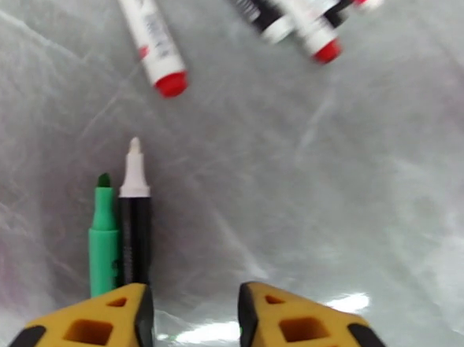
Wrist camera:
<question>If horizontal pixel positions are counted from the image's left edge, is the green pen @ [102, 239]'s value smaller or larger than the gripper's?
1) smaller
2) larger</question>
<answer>1</answer>
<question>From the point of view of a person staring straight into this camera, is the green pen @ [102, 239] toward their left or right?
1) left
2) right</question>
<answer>2</answer>
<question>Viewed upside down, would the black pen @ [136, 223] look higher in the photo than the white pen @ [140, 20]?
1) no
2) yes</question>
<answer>2</answer>
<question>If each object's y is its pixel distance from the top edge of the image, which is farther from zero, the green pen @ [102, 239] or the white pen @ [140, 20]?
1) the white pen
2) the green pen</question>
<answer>2</answer>
